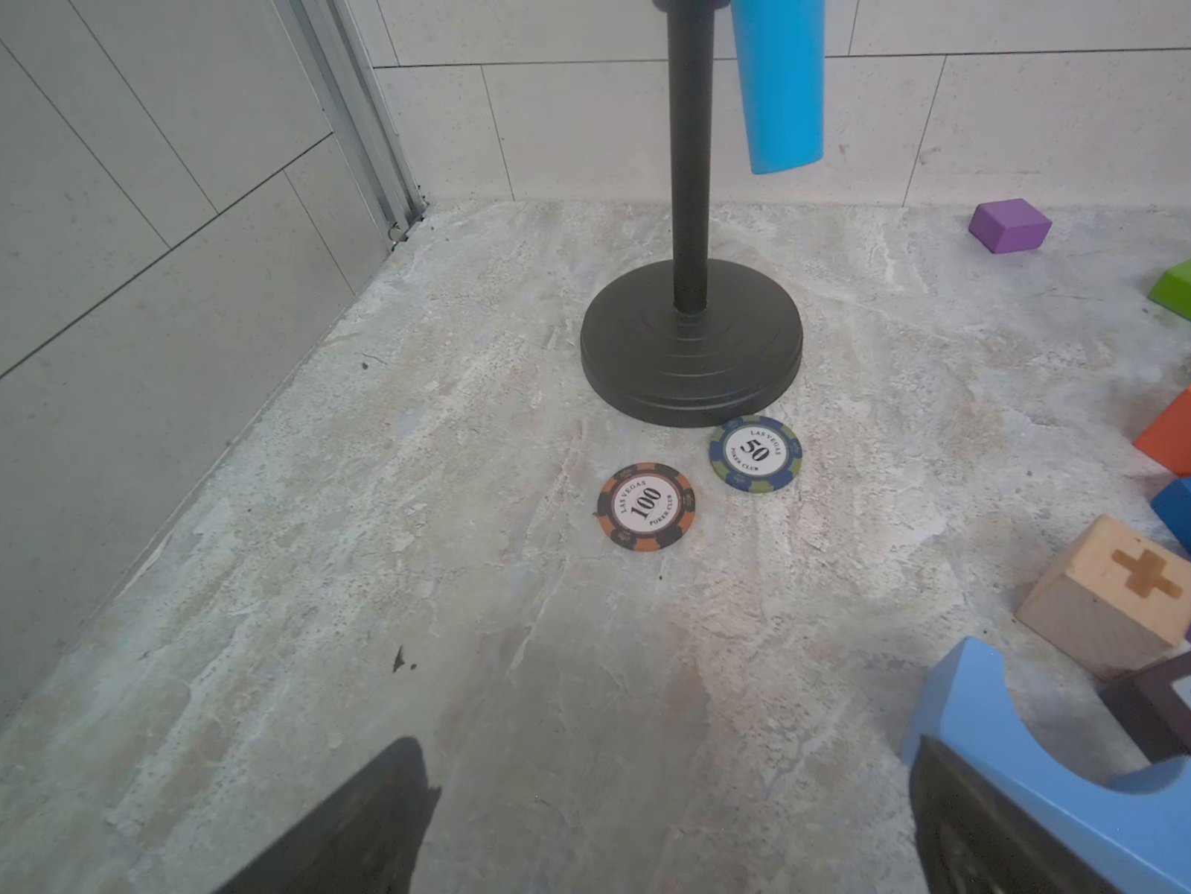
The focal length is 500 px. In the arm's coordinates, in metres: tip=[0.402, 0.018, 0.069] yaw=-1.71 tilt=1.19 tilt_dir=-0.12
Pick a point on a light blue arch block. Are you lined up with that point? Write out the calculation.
Light blue arch block: at (1153, 827)
Where the gripper would land if lowered vertically: (676, 810)
Error right in the image ≈ 0.104 m
Error up in the image ≈ -0.008 m
Image right, in the arm's axes = (cos(yaw), sin(yaw)) = (cos(-1.71), sin(-1.71)) = (-0.139, -0.990)
Image up, in the arm's axes = (-sin(yaw), cos(yaw)) = (0.990, -0.139)
Move = error right × image right + error up × image up = 0.104 × (-0.139, -0.990) + (-0.008) × (0.990, -0.139) = (-0.022, -0.102) m
Goal = tip + move = (0.402, 0.018) + (-0.022, -0.102) = (0.380, -0.084) m
Length of the move = √((-0.022)² + (-0.102)²) = 0.104 m
Lined up (within 0.02 m)? 0.104 ≥ 0.02, so no
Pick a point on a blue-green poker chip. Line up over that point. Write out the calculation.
Blue-green poker chip: at (756, 451)
Where the gripper would land if lowered vertically: (676, 810)
Error right in the image ≈ 0.035 m
Error up in the image ≈ 0.121 m
Image right, in the arm's axes = (cos(yaw), sin(yaw)) = (cos(-1.71), sin(-1.71)) = (-0.139, -0.990)
Image up, in the arm's axes = (-sin(yaw), cos(yaw)) = (0.990, -0.139)
Move = error right × image right + error up × image up = 0.035 × (-0.139, -0.990) + 0.121 × (0.990, -0.139) = (0.115, -0.051) m
Goal = tip + move = (0.402, 0.018) + (0.115, -0.051) = (0.517, -0.033) m
Length of the move = √(0.115² + (-0.051)²) = 0.126 m
Already lined up (within 0.02 m)? 0.126 ≥ 0.02, so no
